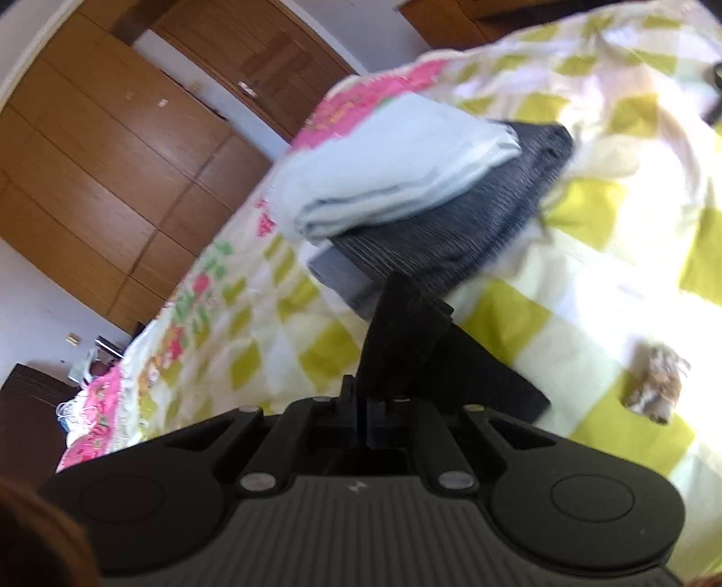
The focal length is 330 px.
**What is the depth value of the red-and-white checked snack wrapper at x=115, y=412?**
I don't see a red-and-white checked snack wrapper.

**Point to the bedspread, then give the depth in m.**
x=609, y=289, 0.15 m

